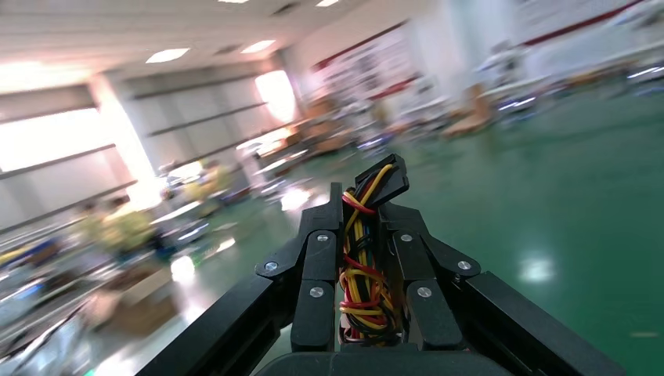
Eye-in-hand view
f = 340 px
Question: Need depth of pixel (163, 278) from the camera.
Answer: Its depth is about 1.72 m.

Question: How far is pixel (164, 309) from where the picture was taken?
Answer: Estimated at 1.73 m.

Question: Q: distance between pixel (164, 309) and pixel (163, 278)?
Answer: roughly 0.16 m

